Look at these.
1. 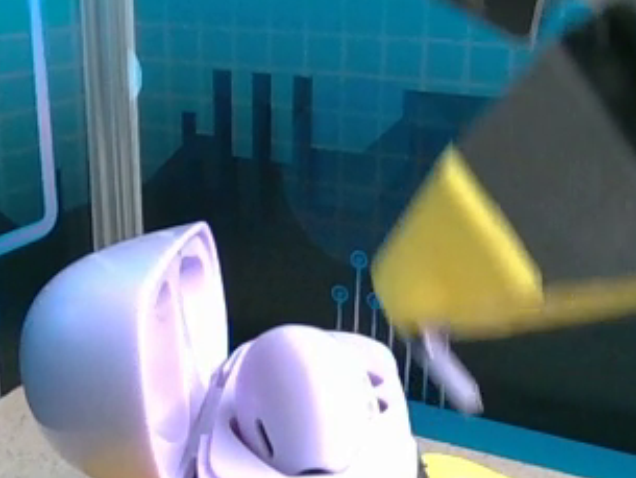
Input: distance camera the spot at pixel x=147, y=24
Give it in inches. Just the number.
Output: 31.5
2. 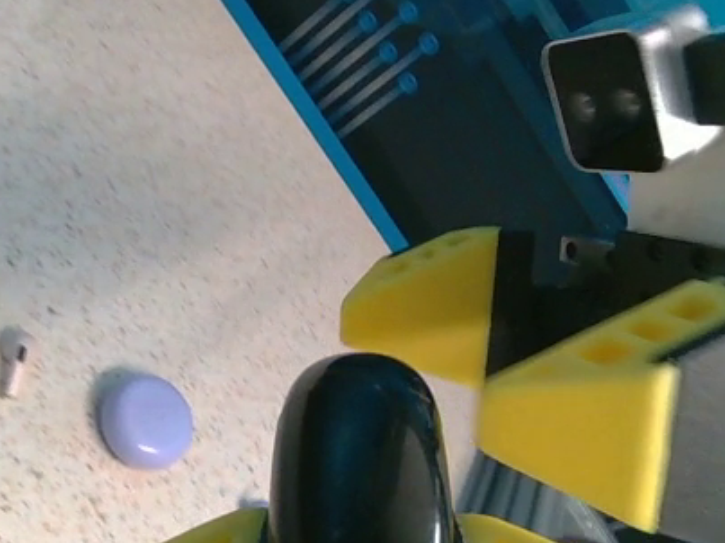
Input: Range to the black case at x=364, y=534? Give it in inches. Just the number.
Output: 2.7
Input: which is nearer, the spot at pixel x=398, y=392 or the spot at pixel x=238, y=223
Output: spot at pixel x=398, y=392
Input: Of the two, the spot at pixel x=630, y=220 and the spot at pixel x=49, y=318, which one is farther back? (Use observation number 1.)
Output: spot at pixel x=630, y=220
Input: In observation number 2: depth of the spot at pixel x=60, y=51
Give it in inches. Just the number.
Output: 18.2
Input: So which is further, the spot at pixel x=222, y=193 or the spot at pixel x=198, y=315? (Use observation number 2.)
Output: spot at pixel x=222, y=193
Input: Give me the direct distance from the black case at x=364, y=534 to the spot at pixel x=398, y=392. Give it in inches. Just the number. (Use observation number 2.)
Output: 0.6
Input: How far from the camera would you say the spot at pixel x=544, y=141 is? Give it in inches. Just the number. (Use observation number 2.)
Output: 27.2
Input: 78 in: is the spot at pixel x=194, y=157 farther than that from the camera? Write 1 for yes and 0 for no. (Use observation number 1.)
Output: 0
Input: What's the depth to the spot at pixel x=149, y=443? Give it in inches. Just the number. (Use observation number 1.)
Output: 2.9
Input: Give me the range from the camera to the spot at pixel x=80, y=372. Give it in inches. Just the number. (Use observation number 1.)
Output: 3.0
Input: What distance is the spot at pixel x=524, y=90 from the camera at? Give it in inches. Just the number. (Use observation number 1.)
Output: 7.0
